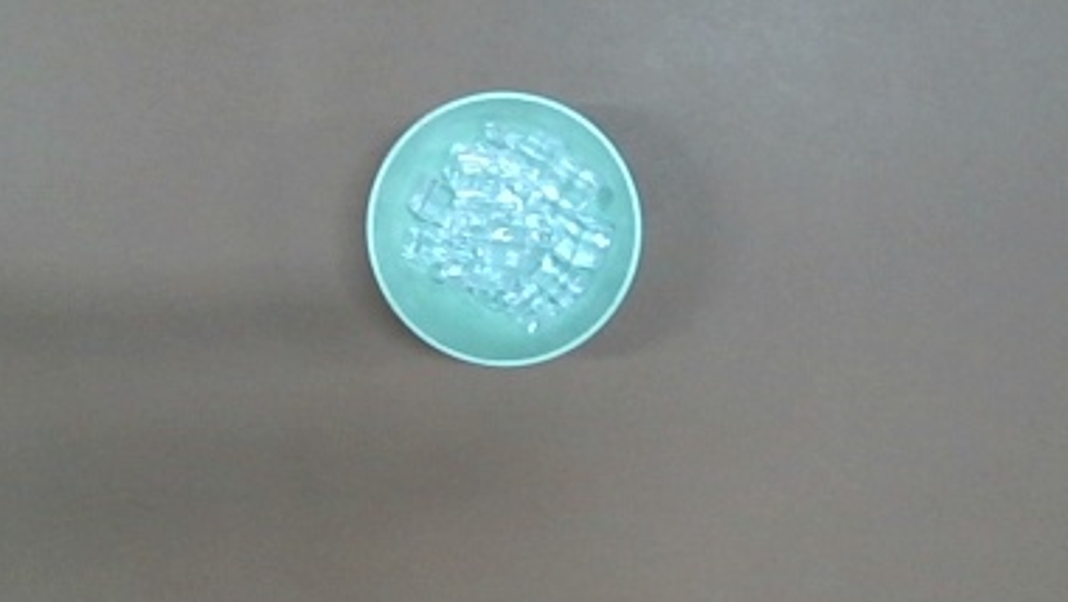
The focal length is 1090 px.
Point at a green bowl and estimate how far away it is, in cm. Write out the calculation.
Pixel: (442, 313)
Edge pixels: (366, 229), (639, 229)
Apparent size = 639 - 366 = 273 px
True size ~ 13.7 cm
Distance from the camera = focal length * true size / apparent size = 1090 * 13.7 / 273 = 54.7 cm
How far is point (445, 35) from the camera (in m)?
0.571
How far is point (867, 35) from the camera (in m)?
0.564
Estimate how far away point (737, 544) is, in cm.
60.8
